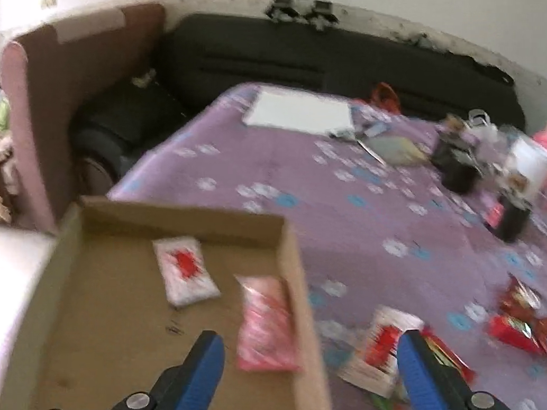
Relative to the camera, the cardboard box located at column 305, row 316 sits at a depth of 0.223 meters.
The span of the pink snack packet located at column 268, row 327 from edge to edge is 0.038 meters.
Taking depth into account, the white-and-red packet located at column 379, row 353 and the purple flowered bedspread located at column 379, row 221 are 0.185 meters apart.
